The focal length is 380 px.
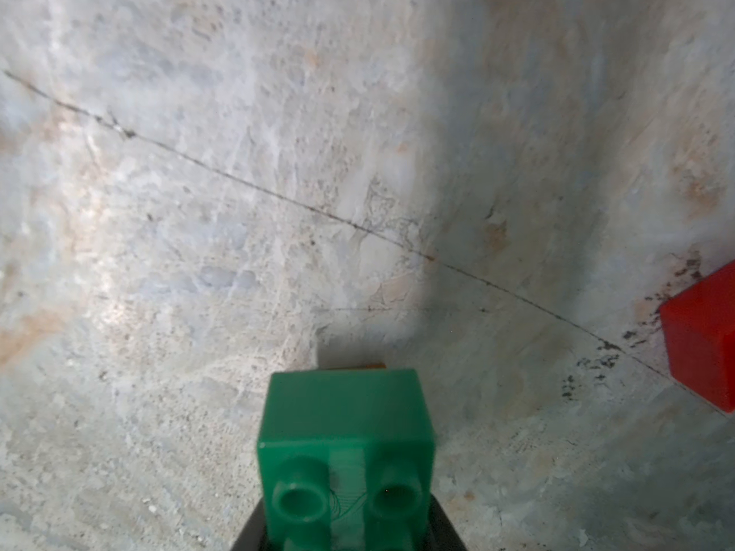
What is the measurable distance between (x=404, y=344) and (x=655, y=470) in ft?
0.42

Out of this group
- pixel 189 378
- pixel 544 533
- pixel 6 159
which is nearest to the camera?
pixel 6 159

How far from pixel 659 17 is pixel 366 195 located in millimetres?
78

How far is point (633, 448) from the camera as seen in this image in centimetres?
15.3

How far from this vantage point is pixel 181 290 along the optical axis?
9.2 centimetres

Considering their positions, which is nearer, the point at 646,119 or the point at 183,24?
the point at 183,24

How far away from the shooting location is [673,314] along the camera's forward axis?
0.416 feet

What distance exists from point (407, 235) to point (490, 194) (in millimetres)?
23

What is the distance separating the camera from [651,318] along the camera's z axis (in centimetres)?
13.1

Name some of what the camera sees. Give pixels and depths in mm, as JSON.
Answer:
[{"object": "green brick", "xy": [344, 420], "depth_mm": 71}]

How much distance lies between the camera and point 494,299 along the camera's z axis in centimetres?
11.4

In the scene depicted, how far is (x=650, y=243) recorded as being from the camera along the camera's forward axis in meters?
0.12

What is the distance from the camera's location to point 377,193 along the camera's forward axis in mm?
96

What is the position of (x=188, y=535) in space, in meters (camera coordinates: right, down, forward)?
(-0.059, 0.080, 0.118)

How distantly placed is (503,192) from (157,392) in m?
0.10

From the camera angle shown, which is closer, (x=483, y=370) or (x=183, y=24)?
(x=183, y=24)

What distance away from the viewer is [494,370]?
0.12m

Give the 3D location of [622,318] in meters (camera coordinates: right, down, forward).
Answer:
(0.080, 0.013, 0.128)
